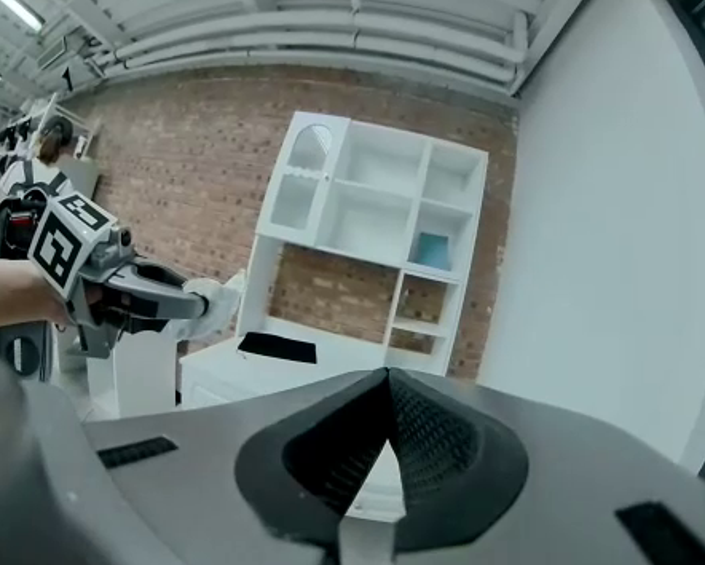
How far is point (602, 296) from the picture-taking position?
1.725 feet

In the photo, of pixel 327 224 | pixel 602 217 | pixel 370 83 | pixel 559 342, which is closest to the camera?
pixel 602 217

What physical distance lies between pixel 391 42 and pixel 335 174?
928mm

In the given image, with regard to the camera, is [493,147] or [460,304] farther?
[493,147]

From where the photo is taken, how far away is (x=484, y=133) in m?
1.247

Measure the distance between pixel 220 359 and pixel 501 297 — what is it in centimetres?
141.5

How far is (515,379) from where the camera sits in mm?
924

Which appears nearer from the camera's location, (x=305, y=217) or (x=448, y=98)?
(x=305, y=217)

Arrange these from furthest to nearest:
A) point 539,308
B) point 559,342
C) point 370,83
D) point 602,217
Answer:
point 370,83, point 539,308, point 559,342, point 602,217

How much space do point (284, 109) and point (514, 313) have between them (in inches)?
74.73

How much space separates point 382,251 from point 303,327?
609 mm

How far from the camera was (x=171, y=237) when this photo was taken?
154.1 centimetres

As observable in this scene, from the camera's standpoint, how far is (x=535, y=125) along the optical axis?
99.6cm

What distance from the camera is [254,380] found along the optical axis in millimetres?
839

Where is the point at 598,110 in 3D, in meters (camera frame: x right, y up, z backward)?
(0.944, 0.655, -0.500)

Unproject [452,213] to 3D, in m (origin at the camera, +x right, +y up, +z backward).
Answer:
(0.483, 0.336, -1.077)

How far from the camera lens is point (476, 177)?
1048 millimetres

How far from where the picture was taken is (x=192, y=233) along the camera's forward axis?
1.517 metres

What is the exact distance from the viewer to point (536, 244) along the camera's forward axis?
3.102 ft

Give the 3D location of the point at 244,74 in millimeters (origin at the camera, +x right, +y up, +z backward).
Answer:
(-902, 1563, -1431)

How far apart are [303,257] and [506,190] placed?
1326 mm

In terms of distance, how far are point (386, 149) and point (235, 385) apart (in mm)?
1302

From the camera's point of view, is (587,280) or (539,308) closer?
(587,280)
